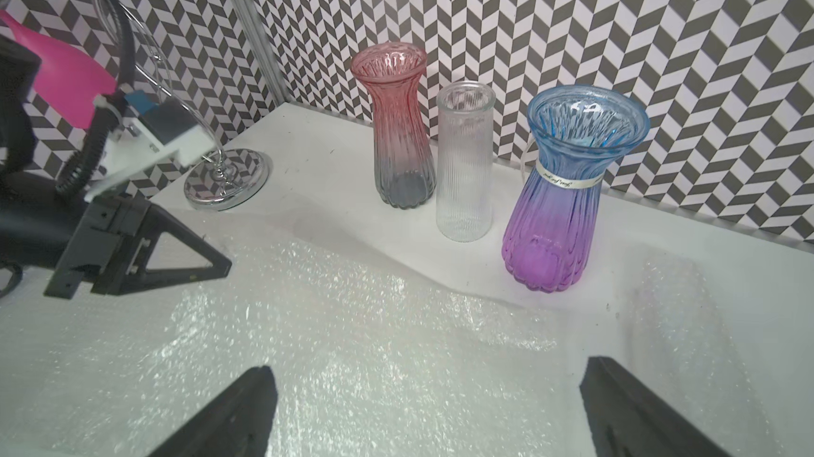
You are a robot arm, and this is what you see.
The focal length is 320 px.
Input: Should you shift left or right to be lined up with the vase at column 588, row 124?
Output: right
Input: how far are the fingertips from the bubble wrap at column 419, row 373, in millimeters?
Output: 290 millimeters
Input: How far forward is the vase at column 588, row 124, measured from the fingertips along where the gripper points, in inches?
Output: 9.2 inches
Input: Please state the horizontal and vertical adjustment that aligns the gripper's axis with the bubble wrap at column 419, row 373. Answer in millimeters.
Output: right: 20 millimeters, down: 233 millimeters
